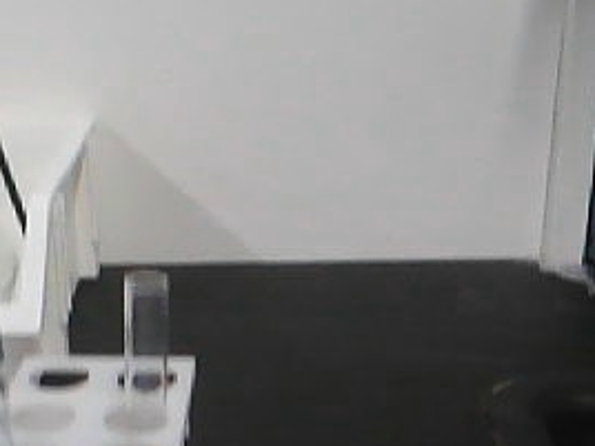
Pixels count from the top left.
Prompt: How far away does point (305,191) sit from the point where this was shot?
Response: Approx. 777 millimeters

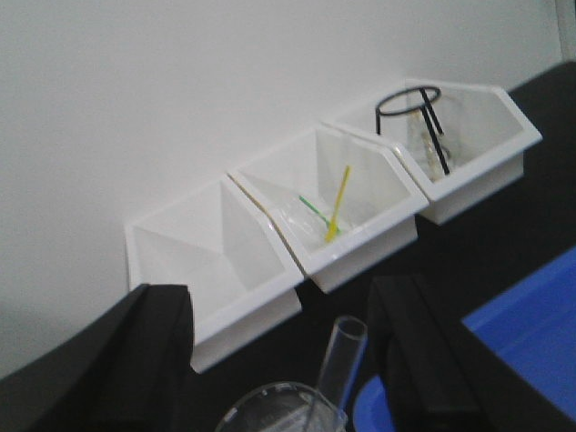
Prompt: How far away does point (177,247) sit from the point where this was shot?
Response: Approx. 629 millimeters

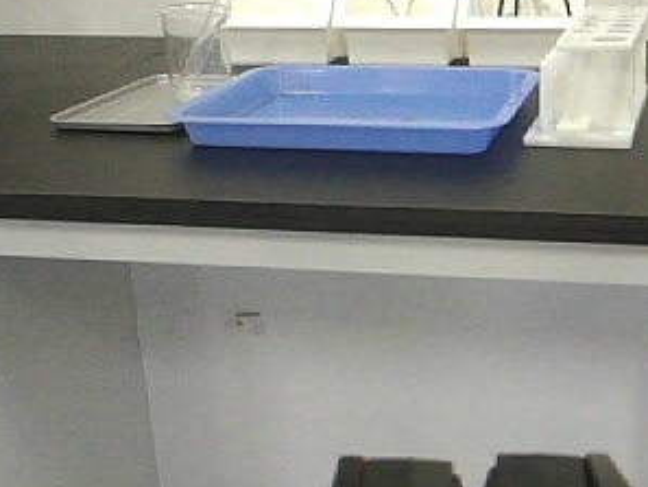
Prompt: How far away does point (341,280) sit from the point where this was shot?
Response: Approx. 1306 millimeters

